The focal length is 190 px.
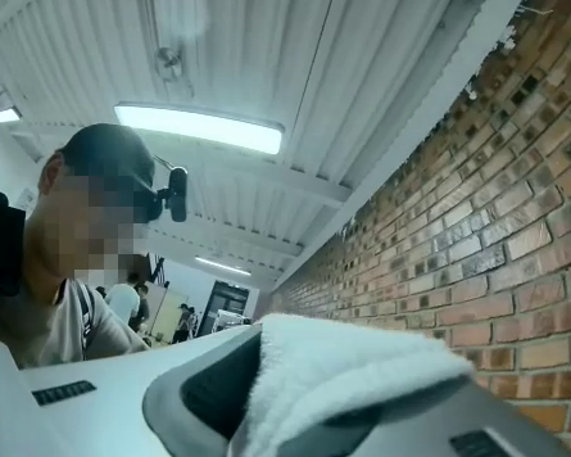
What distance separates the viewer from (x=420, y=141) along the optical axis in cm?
78.3

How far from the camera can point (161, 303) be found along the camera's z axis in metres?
4.813

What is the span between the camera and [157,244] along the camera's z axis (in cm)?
351.2

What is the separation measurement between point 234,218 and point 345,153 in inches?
68.53

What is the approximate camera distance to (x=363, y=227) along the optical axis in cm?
114.1

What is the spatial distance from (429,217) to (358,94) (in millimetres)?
869

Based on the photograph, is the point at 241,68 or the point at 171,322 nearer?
the point at 241,68

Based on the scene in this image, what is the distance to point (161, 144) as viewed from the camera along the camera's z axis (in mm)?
1491

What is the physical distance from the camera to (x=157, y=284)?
16.413 ft

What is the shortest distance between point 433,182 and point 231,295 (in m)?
4.860

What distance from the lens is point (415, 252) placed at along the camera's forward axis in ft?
2.215

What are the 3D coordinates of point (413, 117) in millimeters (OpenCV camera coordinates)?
(677, -575, 862)

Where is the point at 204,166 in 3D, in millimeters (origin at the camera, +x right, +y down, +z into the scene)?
(-697, -547, 1580)

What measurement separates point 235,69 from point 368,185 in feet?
3.705

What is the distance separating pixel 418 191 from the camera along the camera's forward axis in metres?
0.737

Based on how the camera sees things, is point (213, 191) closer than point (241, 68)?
No

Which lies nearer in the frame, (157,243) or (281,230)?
(281,230)
